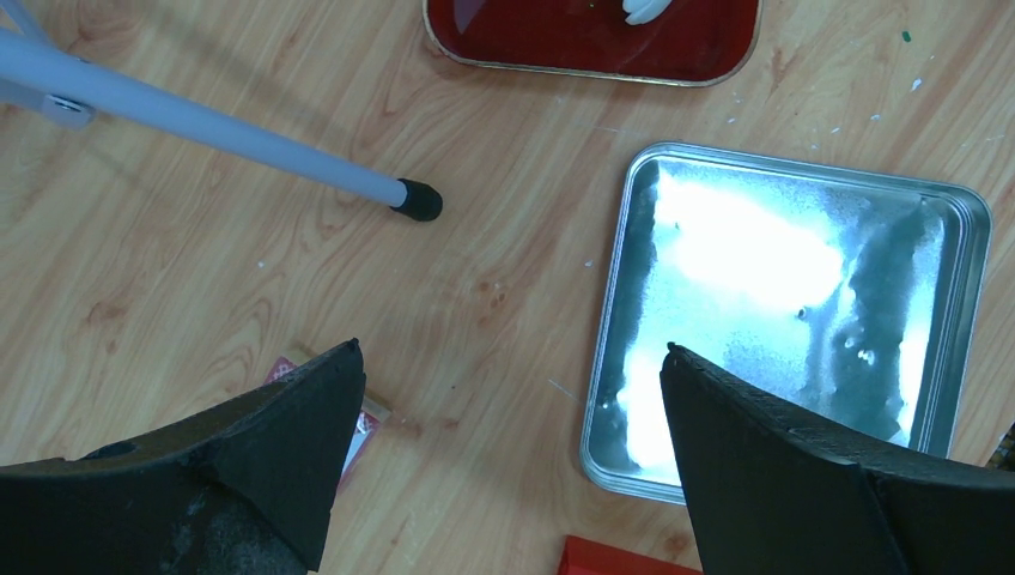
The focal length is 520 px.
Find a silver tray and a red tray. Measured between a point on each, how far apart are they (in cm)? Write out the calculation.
Silver tray: pixel (797, 266), depth ≈ 27.3 cm
Red tray: pixel (565, 36), depth ≈ 27.5 cm
Offset across the image ≈ 17.4 cm
Depth offset = 27.5 − 27.3 = 0.2 cm
Distance = √(offset across the image² + depth offset²) = √(17.4² + 0.2²) = 17.4 cm
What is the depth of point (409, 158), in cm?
28.5
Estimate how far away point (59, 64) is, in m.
0.146
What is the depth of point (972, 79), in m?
0.266
